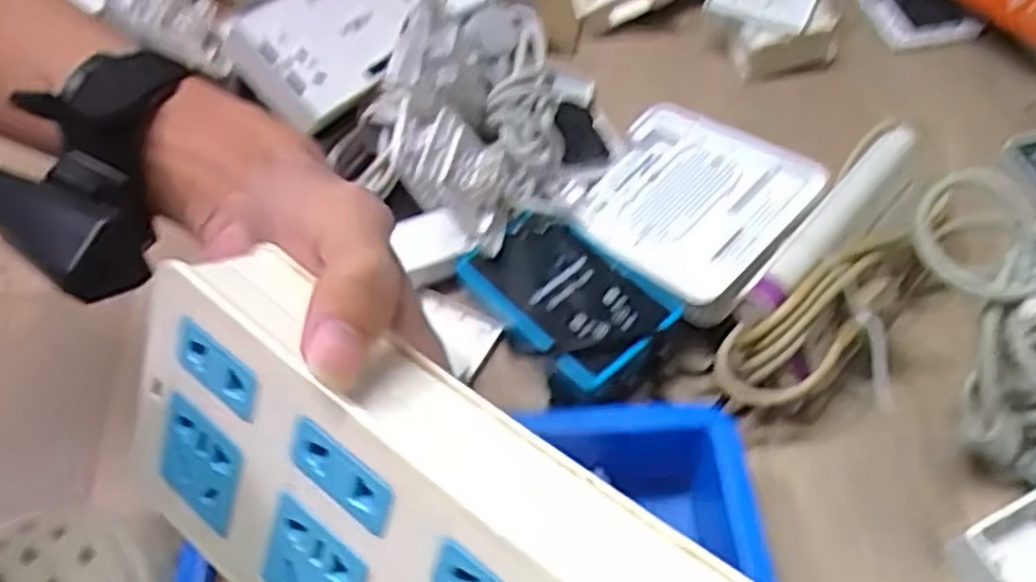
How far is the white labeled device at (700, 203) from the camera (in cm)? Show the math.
Endpoints: (627, 130), (785, 231)
Physical size ~ 13.2 cm
Apparent size = sqrt((785 - 627)**2 + (231 - 130)**2) = 188 px
Focal length ~ 790 px
Distance = focal length * physical size / apparent size = 790 * 13.2 / 188 = 55.5 cm
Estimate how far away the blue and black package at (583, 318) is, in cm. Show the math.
Endpoints: (462, 256), (635, 381)
Physical size ~ 14.4 cm
Apparent size = sqrt((635 - 462)**2 + (381 - 256)**2) = 213 px
Distance = focal length * physical size / apparent size = 790 * 14.4 / 213 = 53.4 cm
